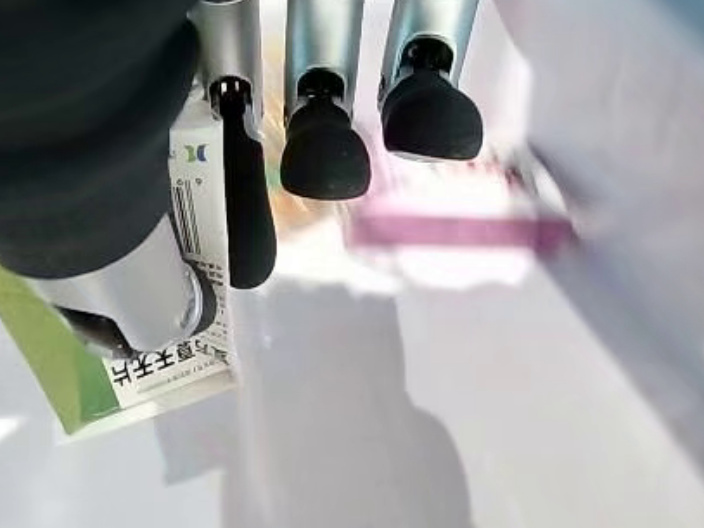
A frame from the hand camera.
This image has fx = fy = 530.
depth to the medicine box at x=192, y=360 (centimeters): 11.4
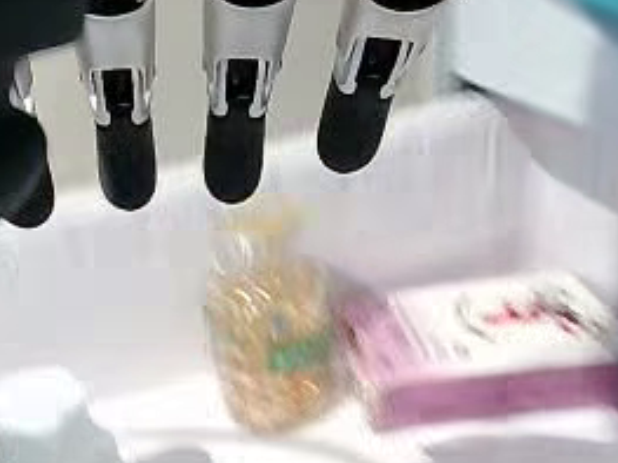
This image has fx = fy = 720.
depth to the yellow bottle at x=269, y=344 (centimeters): 31.3
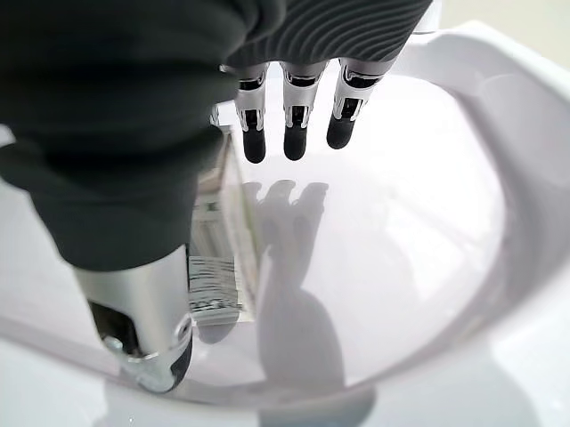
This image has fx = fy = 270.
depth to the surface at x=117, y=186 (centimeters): 5.4
